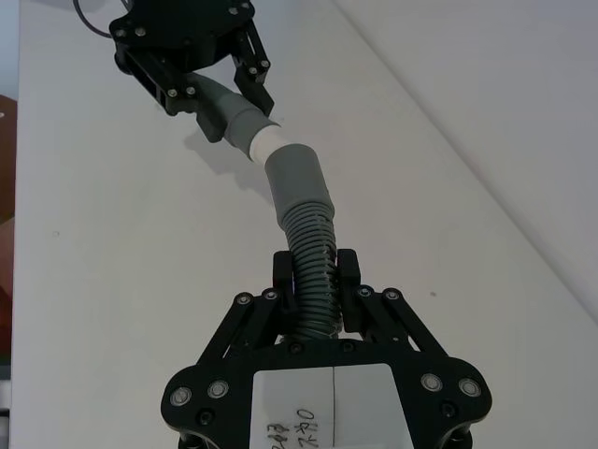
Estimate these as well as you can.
Query: Of the cuff located at x=294, y=177 and the spot at x=153, y=128, which is a longer way from the camera?
Result: spot at x=153, y=128
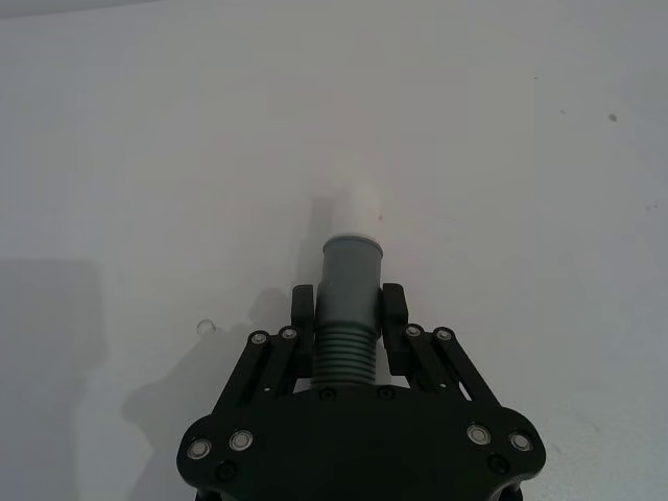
Query: Of the tapered collar located at x=352, y=266 and the spot at x=297, y=400, which is a longer way from the camera?
Result: tapered collar located at x=352, y=266
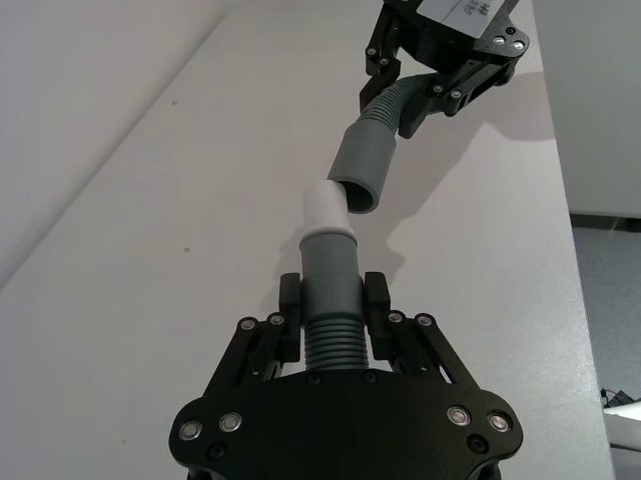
Query: Of the spot at x=441, y=420 and the spot at x=480, y=199, which is a longer way from the camera?
Result: spot at x=480, y=199
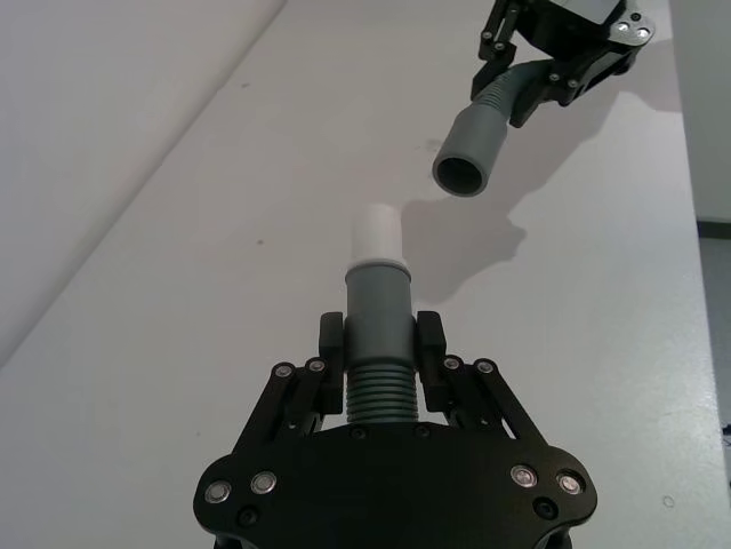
Query: Of the tapered collar located at x=377, y=301 and the spot at x=213, y=222, which is a longer way from the camera?
Result: spot at x=213, y=222
